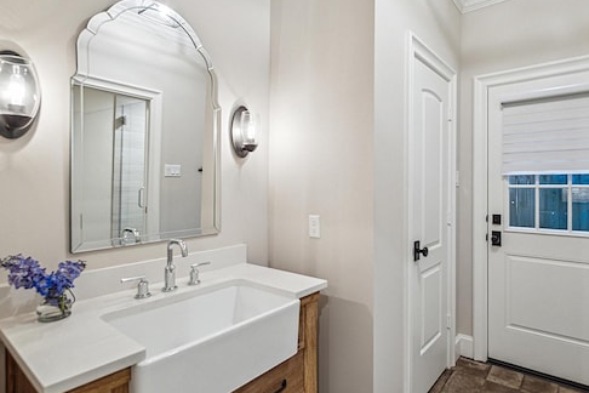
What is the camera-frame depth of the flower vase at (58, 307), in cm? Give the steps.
Opposite edges: (37, 319), (76, 298)
Physical span parallel to the image plane ≈ 14.3 cm
Span in the image = √((76 − 37)² + (319 − 298)²) = 44 px
Focal length ≈ 340 px
Distance from the camera = focal length × physical span / span in the image = 340 × 14.3 / 44 = 110.5 cm
